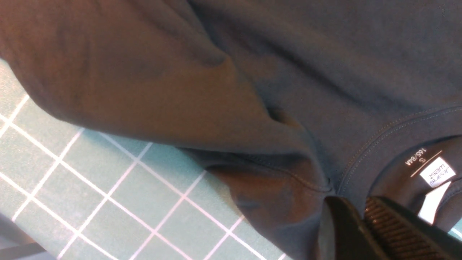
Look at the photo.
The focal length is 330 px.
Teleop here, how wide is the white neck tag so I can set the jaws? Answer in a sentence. A grasp on the white neck tag requires a jaw opening of about 0.021 m.
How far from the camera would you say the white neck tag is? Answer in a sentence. The distance between the lens and the white neck tag is 0.256 m.
